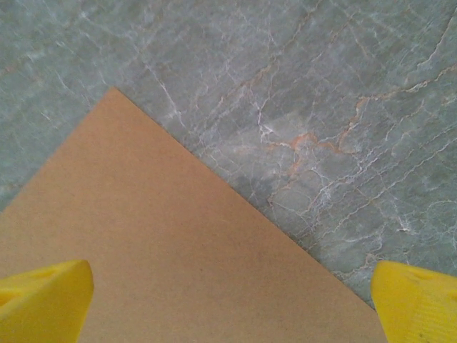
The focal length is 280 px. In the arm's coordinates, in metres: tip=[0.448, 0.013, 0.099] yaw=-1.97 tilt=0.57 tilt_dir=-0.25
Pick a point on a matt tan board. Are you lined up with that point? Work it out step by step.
Matt tan board: at (193, 267)
Going straight down, the gripper lands at: (243, 240)
Error right in the image: about -0.031 m
Error up in the image: about -0.016 m
Image right, in the arm's axes = (cos(yaw), sin(yaw)) = (cos(-1.97), sin(-1.97)) = (-0.389, -0.921)
Image up, in the arm's axes = (-sin(yaw), cos(yaw)) = (0.921, -0.389)
Move = error right * image right + error up * image up = -0.031 * (-0.389, -0.921) + (-0.016) * (0.921, -0.389) = (-0.003, 0.035) m
Target = tip + move = (0.448, 0.013) + (-0.003, 0.035) = (0.445, 0.048) m
Length of the move = sqrt((-0.003)^2 + 0.035^2) = 0.035 m
Lined up (within 0.02 m)? 0.035 >= 0.02, so no
